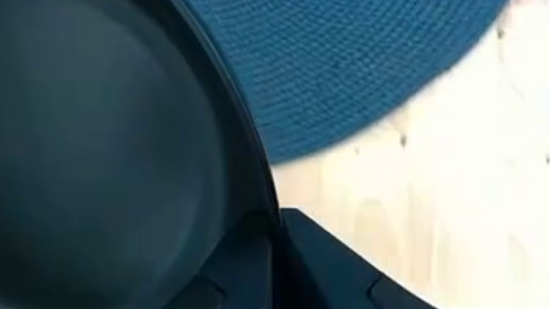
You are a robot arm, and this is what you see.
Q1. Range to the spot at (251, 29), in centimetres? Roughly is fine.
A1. 32 centimetres

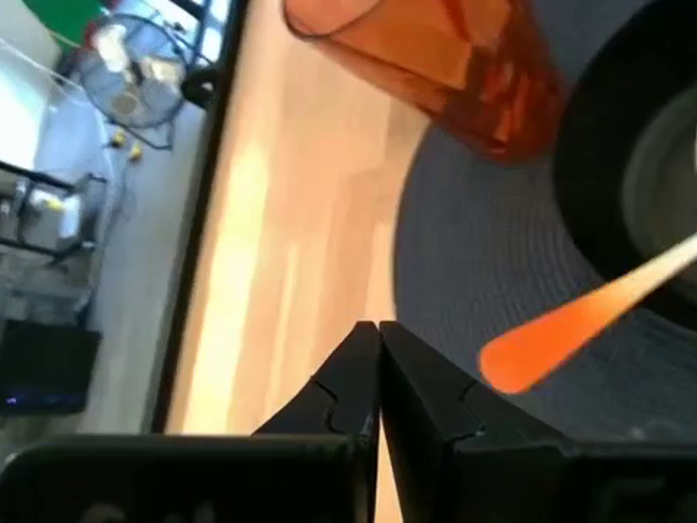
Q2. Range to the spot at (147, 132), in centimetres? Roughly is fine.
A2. 303 centimetres

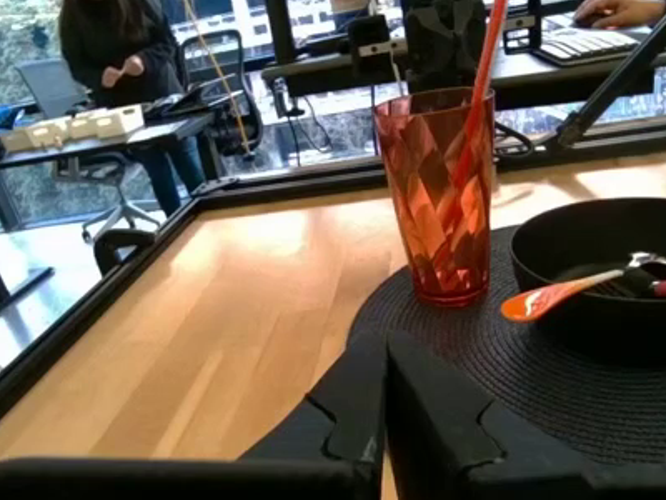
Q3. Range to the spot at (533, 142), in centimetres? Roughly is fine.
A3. 78 centimetres

